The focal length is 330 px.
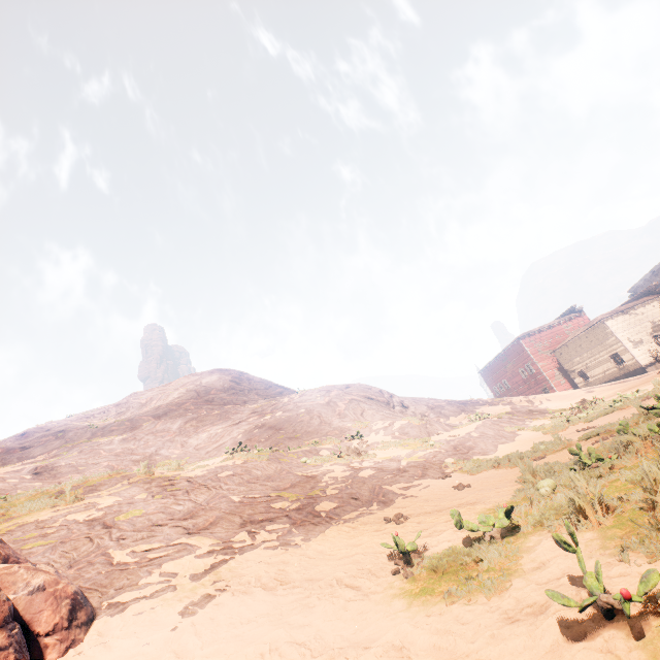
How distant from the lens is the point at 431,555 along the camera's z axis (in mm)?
4422

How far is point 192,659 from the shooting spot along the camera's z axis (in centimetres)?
337

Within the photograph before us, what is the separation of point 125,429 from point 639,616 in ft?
99.3

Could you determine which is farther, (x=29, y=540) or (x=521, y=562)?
(x=29, y=540)

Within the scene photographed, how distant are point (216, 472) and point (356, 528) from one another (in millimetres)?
5235

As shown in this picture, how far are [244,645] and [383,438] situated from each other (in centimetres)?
1423

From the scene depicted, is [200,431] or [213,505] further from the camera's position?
[200,431]

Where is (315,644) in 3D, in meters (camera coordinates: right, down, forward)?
(-0.14, 2.95, 3.10)

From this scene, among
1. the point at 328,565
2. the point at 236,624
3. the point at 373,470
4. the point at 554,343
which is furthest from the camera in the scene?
the point at 554,343

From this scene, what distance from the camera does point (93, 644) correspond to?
155 inches

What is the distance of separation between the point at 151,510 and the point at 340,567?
519cm

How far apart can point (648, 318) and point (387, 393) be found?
32476 mm

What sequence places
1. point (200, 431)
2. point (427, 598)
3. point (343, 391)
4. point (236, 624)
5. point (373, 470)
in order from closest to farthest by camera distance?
point (427, 598) < point (236, 624) < point (373, 470) < point (200, 431) < point (343, 391)

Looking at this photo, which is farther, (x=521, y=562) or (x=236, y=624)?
(x=236, y=624)

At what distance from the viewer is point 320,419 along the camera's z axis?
21797 mm

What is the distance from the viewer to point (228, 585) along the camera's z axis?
4.99 meters

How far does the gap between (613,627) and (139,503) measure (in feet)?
29.9

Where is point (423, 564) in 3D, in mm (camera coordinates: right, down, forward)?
(1170, 2941, 4137)

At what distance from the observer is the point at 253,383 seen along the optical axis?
135 feet

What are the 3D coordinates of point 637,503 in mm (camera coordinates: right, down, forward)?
(3265, 1843, 3500)

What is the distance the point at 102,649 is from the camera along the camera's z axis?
382 centimetres

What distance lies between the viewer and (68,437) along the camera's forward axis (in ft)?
82.7

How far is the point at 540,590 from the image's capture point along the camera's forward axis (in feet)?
8.77
